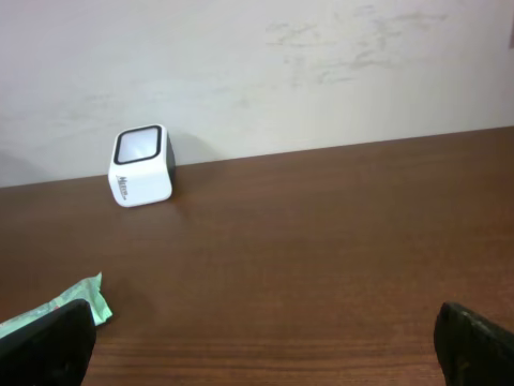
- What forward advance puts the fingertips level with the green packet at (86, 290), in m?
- Roughly 0.19 meters.
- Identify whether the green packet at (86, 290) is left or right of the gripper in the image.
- Left.
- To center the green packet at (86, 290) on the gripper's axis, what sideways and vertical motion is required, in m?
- Left: 0.17 meters, down: 0.15 meters.
